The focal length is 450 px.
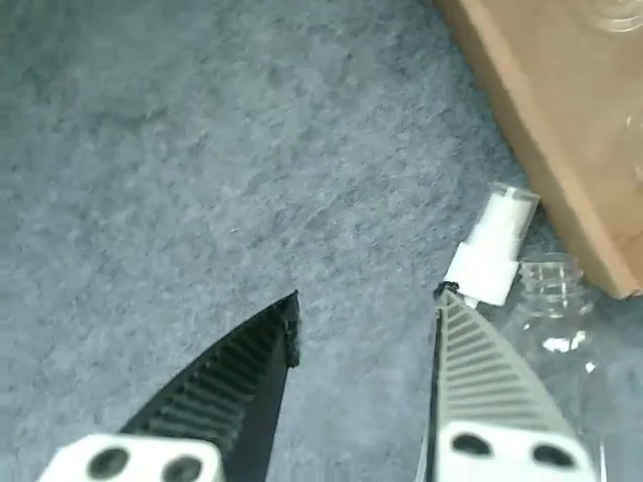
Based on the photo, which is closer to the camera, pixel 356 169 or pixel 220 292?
pixel 356 169

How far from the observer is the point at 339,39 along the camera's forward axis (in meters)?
0.174

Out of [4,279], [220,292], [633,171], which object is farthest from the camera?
[4,279]

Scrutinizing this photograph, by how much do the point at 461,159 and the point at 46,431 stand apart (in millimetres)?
245

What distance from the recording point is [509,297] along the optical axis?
0.177 m

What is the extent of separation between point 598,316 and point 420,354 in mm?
68

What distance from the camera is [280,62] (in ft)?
0.591

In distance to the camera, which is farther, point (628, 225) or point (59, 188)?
point (59, 188)

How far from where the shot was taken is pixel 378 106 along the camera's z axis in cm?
17.5

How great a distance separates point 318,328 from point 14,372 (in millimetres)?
165

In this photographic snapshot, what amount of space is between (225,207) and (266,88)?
0.052 m

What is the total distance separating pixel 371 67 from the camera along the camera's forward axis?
0.173 metres

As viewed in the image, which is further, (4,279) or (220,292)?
(4,279)

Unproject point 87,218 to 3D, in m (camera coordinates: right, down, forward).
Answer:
(-0.108, -0.010, 0.210)

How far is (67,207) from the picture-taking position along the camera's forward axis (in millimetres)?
212

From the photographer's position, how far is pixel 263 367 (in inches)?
4.22

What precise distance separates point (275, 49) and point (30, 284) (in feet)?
0.538

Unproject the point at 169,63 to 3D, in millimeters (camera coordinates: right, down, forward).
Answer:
(-63, -74, 190)

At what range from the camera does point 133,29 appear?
7.50 inches

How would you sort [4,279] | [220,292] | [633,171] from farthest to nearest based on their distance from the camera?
[4,279], [220,292], [633,171]

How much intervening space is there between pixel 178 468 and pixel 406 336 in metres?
0.129

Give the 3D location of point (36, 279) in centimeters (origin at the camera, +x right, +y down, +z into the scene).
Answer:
(-13.9, 1.9, 22.2)

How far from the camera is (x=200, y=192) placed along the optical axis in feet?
0.643
